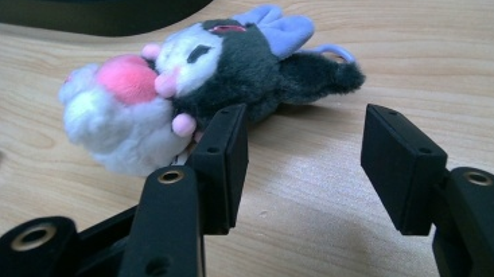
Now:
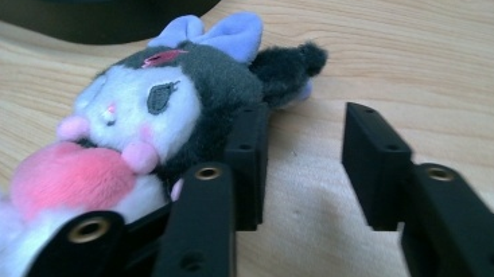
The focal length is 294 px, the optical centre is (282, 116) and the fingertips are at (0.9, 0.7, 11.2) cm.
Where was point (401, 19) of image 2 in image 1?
out of view
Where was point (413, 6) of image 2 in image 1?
out of view
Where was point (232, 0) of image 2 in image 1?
out of view
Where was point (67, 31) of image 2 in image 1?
[106, 28]
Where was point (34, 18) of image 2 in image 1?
[79, 21]
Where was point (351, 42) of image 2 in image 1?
[328, 6]
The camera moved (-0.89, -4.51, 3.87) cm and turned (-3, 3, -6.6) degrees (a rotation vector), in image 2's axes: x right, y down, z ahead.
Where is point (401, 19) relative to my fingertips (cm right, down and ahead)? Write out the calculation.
Same point in image 1: out of view, so can't triangulate
Estimated depth ≈ 19.1 cm
Right of the camera = (x - centre x) * depth / focal length = (401 - 282) * 19.1 / 294 = 7.7 cm
Down from the camera = (y - centre y) * depth / focal length = (19 - 116) * 19.1 / 294 = -6.3 cm
From the fingertips = (right, down, depth) - fingertips = (7.7, -6.3, 19.1) - (0.9, 0.7, 11.2) = (6.8, -7.0, 7.9) cm
Between the fingers? no
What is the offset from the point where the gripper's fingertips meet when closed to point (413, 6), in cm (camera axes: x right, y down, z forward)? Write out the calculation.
Same point in image 1: out of view, so can't triangulate
Estimated depth ≈ 19.9 cm
Right of the camera ≈ 9.0 cm
Down from the camera ≈ -7.6 cm
From the fingertips = (right, down, depth) - fingertips = (9.0, -7.6, 19.9) - (0.9, 0.7, 11.2) = (8.1, -8.3, 8.7) cm
Between the fingers? no
